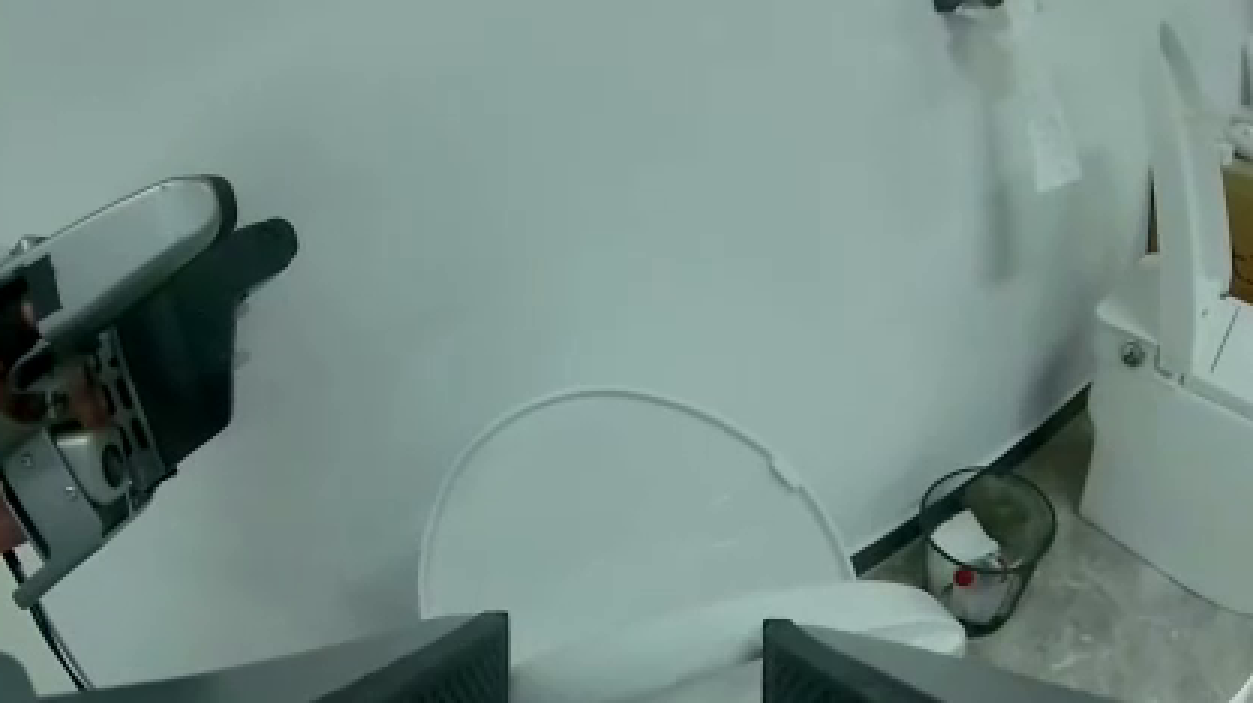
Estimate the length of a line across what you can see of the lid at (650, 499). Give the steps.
Real size ≈ 26.2 cm
Edges: (422, 557), (786, 465)
Size in pixels = √((786 - 422)² + (557 - 465)²) = 375 px
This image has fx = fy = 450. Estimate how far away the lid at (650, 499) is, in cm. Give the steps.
Distance from the camera = focal length · real size / size in pixels = 450 · 26.2 / 375 = 31.4 cm
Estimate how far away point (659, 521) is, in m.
0.311
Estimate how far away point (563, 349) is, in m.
0.539
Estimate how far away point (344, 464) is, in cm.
52.2
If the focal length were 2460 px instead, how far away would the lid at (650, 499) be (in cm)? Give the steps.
Distance from the camera = focal length · real size / size in pixels = 2460 · 26.2 / 375 = 171.9 cm
